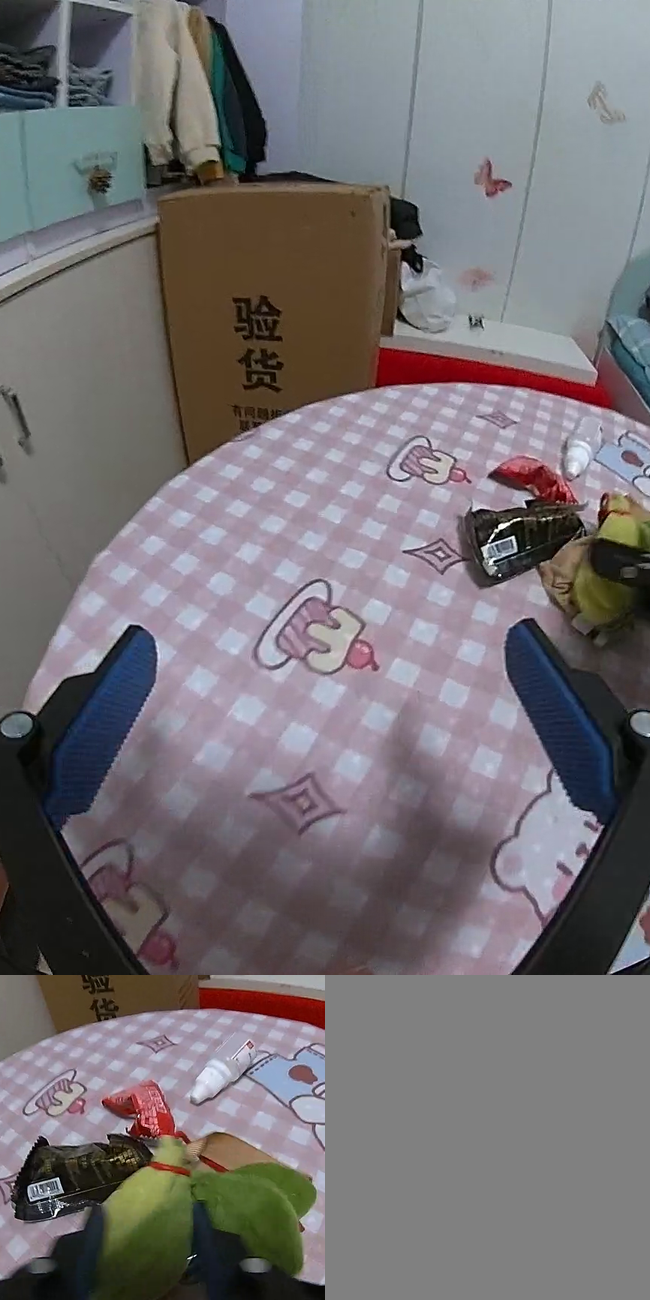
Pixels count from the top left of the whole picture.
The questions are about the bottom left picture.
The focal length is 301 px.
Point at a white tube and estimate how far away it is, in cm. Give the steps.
Position in the image: (225, 1071)
Endpoints: (209, 1059), (234, 1083)
Size in pixels = sqrt((234 - 209)^2 + (1083 - 1059)^2) = 35 px
Actual size: about 2.3 cm
Distance from the camera = focal length * actual size / size in pixels = 301 * 2.3 / 35 = 19.8 cm
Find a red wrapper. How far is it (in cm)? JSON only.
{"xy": [147, 1112], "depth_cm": 16.8}
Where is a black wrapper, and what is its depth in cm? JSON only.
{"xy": [79, 1180], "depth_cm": 15.2}
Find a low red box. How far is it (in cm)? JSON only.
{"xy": [288, 1005], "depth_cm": 96.7}
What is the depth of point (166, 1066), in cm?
22.2
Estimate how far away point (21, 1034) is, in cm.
87.1
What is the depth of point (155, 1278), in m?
0.103
